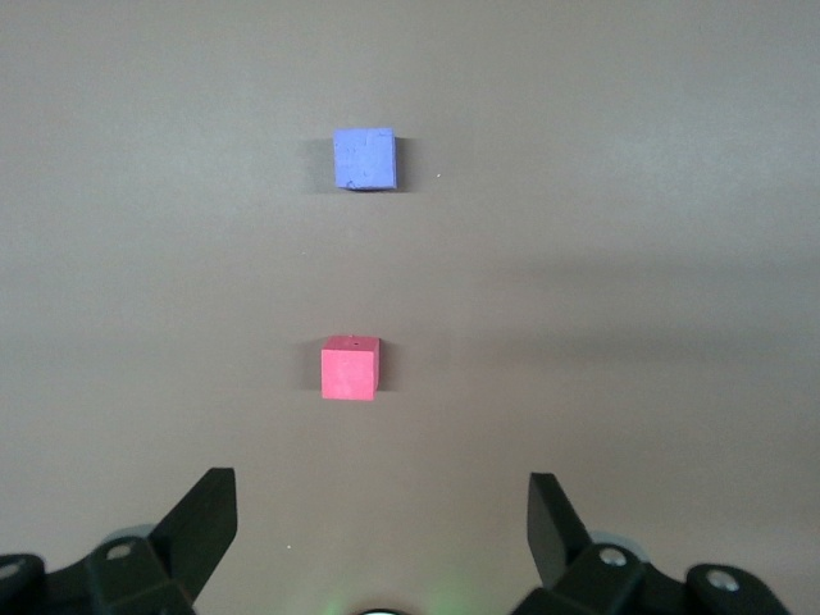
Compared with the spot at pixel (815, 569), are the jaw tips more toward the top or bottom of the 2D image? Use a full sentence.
The jaw tips are nearer the top of the 2D image than the spot at pixel (815, 569).

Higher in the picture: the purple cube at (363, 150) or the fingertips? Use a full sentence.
The purple cube at (363, 150) is higher in the picture.

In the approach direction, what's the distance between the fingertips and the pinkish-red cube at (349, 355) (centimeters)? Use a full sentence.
Along where the gripper points, the separation between its tips and the pinkish-red cube at (349, 355) is 39.5 centimeters.

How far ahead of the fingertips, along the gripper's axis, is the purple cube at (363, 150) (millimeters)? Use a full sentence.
Depth-wise, along the approach, the purple cube at (363, 150) lies in front of the fingers by 366 millimeters.

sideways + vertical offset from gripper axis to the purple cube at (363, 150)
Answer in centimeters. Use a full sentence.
The in-plane displacement from the gripper axis to the purple cube at (363, 150) amounts to 4.3 centimeters to the left and 19.8 centimeters up.

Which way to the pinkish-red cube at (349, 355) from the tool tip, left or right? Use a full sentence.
Relative to the gripper, the pinkish-red cube at (349, 355) is on the left.

